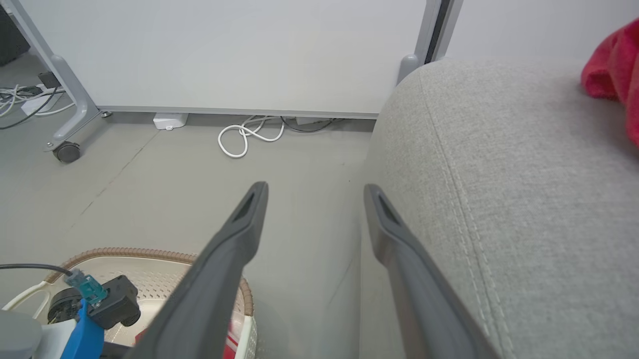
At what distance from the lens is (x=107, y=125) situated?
808 mm

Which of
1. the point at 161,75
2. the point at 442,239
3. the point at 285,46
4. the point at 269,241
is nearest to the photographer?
the point at 442,239

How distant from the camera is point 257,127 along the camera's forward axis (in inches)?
30.35

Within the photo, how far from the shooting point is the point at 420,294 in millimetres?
61

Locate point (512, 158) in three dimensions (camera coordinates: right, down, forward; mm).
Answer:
(129, -13, 157)

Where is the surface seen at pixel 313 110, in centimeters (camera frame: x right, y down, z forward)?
(-1.0, -19.2, 69.3)

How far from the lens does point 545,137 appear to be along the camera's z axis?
0.529 feet

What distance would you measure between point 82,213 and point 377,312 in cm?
70.4

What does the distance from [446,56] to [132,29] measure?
29.46 inches

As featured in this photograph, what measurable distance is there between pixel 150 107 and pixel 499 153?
2.893ft

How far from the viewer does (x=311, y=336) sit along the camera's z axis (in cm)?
39.2

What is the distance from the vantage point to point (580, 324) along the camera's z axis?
9.2 cm

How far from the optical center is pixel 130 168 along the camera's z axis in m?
0.66

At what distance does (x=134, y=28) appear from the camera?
56.5cm

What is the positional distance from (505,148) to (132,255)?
1.425 feet

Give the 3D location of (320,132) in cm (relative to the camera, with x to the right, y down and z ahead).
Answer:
(1.1, -14.0, 75.8)

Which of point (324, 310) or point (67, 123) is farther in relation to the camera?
point (67, 123)

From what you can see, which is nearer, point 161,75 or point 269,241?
point 269,241

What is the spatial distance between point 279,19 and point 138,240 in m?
0.57

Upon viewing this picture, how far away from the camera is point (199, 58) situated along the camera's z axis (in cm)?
61.1

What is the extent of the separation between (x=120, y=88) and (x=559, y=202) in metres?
0.95

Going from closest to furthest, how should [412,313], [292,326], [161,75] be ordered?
1. [412,313]
2. [292,326]
3. [161,75]

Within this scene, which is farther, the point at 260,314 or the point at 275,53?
the point at 275,53
